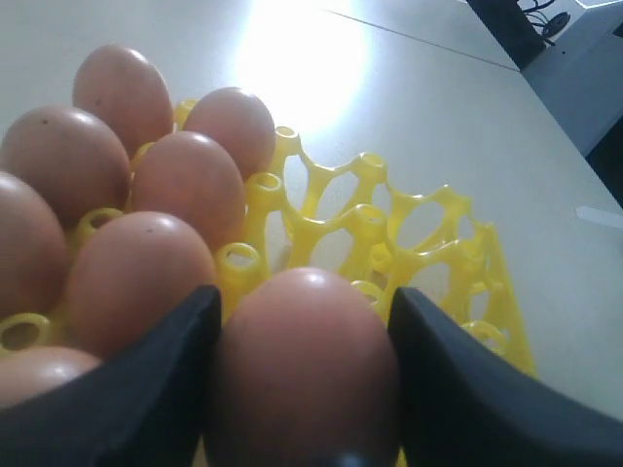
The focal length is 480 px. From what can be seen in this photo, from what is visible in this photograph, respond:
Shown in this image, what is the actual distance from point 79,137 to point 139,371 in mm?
117

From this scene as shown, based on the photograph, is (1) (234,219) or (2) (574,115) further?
(2) (574,115)

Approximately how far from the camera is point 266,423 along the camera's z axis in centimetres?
8.6

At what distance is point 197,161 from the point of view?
167 millimetres

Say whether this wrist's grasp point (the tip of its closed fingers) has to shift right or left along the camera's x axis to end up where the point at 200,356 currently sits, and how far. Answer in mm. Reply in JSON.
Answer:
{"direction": "left", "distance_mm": 23}

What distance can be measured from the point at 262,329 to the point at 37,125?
4.57 inches

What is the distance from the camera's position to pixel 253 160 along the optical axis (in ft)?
0.67

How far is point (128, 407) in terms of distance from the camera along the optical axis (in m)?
0.06

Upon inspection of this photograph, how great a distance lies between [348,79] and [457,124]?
4.24 inches

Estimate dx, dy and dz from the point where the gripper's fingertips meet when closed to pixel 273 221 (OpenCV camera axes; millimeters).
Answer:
(-22, -27, 141)

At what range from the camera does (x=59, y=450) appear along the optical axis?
4.8 cm

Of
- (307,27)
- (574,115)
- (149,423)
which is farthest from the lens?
(574,115)

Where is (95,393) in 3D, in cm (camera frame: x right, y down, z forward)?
(-2.9, 2.5, 6.5)

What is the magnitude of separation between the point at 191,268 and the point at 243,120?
9.0 cm

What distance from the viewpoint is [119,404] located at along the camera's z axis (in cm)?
6.2

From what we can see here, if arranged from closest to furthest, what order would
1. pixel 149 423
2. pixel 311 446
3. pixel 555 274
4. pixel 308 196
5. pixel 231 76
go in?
pixel 149 423 < pixel 311 446 < pixel 308 196 < pixel 555 274 < pixel 231 76

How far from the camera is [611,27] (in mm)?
1060

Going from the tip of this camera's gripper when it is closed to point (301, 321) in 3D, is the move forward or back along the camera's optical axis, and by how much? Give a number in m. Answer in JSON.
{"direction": "back", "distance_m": 0.027}

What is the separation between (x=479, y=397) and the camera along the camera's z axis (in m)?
0.07

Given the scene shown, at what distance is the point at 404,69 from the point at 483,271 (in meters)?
0.35

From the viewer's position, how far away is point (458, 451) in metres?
0.08

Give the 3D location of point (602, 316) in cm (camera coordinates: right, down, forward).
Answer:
(17.5, 6.3, 29.0)

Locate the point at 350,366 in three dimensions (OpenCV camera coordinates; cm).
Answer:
(0.8, 2.9, 9.0)

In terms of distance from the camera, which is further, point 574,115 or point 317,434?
point 574,115

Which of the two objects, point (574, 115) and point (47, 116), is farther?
point (574, 115)

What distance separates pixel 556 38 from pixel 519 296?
1.08 m

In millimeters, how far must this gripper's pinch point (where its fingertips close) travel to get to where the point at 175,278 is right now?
40
